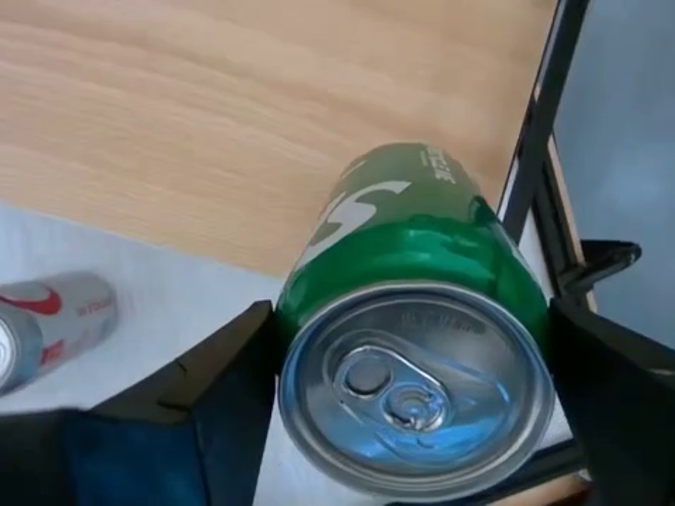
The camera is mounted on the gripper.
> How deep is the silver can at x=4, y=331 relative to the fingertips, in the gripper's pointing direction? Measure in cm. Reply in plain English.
In the pointing direction, the distance still to close between the jaws and the silver can at x=4, y=331 is 12.6 cm.
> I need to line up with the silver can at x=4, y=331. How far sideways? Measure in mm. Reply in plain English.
The off-center distance of the silver can at x=4, y=331 from the gripper centerline is 217 mm left.
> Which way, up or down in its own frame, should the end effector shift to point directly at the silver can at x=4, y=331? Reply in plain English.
To aim directly at the silver can at x=4, y=331, the end effector must shift, in its own frame, down.
